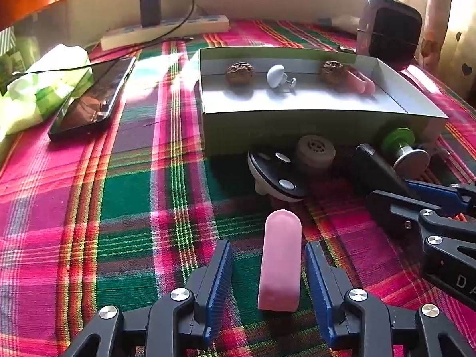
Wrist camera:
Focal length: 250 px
### Quick one: depth of the shiny black phone?
around 19.5 cm

### Planning a pinch grasp on the pink case at (280,273): how wide is it?
around 1.7 cm

### Please estimate how far the shiny black phone at (87,109) lies from the pink case at (280,273).
around 24.2 cm

